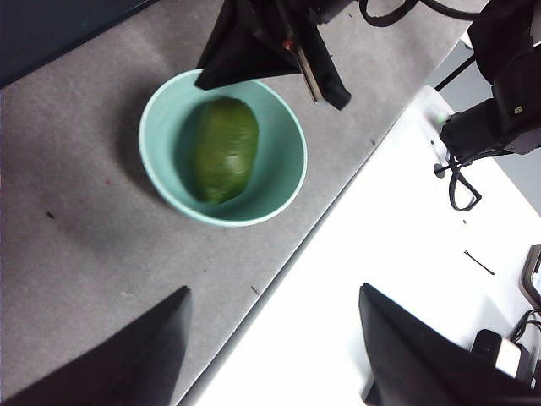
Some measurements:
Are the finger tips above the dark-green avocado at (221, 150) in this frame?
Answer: No
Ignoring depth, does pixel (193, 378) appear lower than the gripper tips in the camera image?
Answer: Yes
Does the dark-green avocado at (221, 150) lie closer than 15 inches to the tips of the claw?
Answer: Yes
